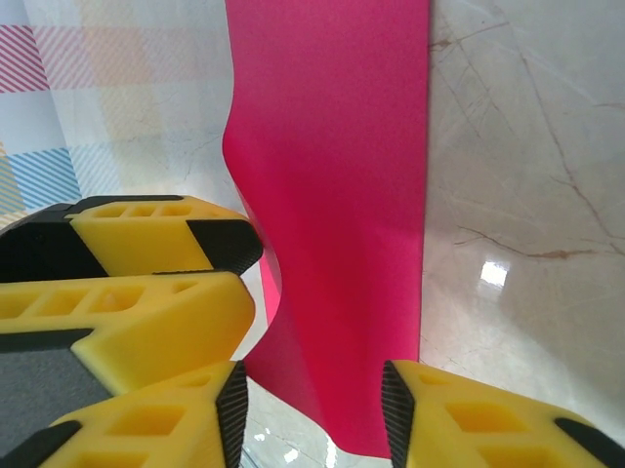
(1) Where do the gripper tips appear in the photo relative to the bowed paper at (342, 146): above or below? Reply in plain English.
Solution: The gripper tips appear below the bowed paper at (342, 146) in the photo.
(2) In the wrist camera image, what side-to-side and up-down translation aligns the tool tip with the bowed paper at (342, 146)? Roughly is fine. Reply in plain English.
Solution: To line the gripper up with the bowed paper at (342, 146), it should move 0.01 m to the right and 0.04 m up.
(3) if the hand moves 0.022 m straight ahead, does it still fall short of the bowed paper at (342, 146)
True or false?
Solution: True.
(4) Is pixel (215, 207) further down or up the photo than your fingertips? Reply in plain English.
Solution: In the photo, pixel (215, 207) appears further up.
